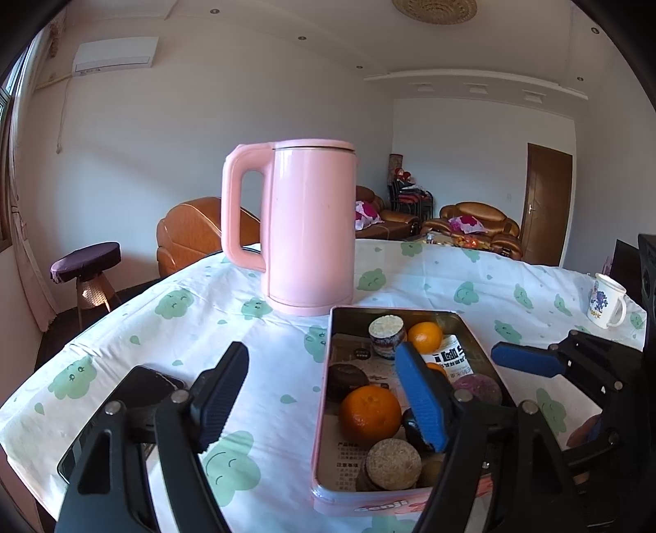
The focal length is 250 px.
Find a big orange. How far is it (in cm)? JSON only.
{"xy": [370, 413], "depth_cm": 14.9}
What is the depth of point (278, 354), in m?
0.26
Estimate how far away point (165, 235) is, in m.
1.56
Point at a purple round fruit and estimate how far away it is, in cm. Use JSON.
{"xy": [484, 387], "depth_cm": 14.2}
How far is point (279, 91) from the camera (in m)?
2.28
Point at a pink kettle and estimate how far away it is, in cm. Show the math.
Location: (306, 261)
Edges: (221, 225), (354, 228)
Apparent span = √((354 - 221)² + (228 - 225)²) = 133 px
Actual span ≈ 17.4 cm
Distance from the camera = focal length × actual span / apparent span = 250 × 17.4 / 133 = 32.7 cm
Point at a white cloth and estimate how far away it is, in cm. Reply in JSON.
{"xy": [504, 298], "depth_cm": 37.6}
